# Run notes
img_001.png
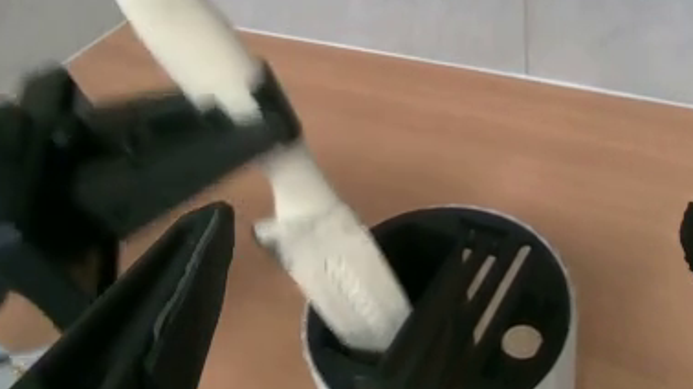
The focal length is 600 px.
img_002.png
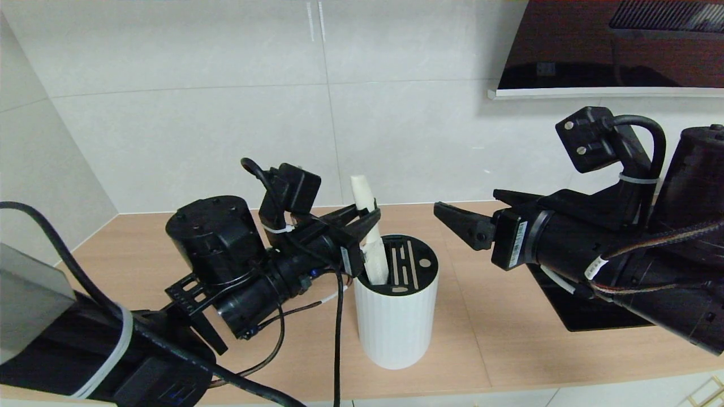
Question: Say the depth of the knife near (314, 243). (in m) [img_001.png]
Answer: 0.29

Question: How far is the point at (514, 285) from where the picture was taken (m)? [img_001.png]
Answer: 0.31

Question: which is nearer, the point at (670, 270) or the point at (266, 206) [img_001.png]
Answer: point at (670, 270)

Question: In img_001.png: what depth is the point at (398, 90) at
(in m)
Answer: 0.82

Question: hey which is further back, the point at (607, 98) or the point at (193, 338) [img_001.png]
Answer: point at (607, 98)

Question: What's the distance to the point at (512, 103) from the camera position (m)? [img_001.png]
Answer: 0.75

